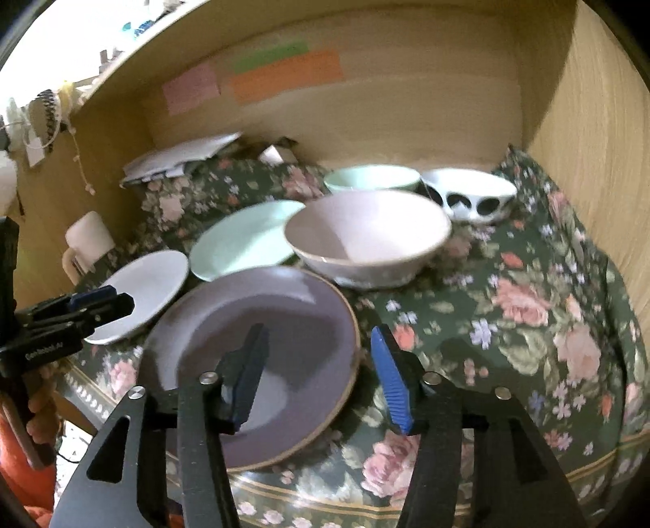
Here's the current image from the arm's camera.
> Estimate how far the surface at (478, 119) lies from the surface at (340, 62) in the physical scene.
9.8 inches.
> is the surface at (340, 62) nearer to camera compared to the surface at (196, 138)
Yes.
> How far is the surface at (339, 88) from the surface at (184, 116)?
13.2 inches.
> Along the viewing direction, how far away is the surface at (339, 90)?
13.4 inches.
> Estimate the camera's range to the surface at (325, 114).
14.8 inches.
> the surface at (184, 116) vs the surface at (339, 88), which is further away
The surface at (184, 116).
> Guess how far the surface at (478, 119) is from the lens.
12.0 inches.
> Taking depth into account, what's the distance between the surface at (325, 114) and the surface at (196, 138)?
11.2 inches.
